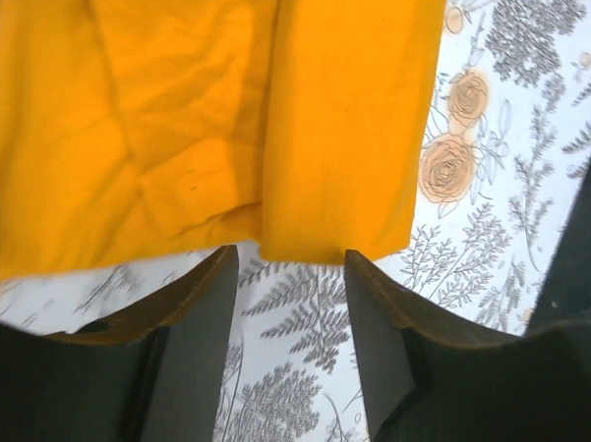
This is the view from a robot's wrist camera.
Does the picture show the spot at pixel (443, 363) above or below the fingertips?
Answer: below
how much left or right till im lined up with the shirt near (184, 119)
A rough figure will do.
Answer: 0.04 m to the left
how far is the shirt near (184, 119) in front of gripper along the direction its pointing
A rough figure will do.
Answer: 0.05 m
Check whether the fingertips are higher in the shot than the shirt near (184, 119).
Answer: no
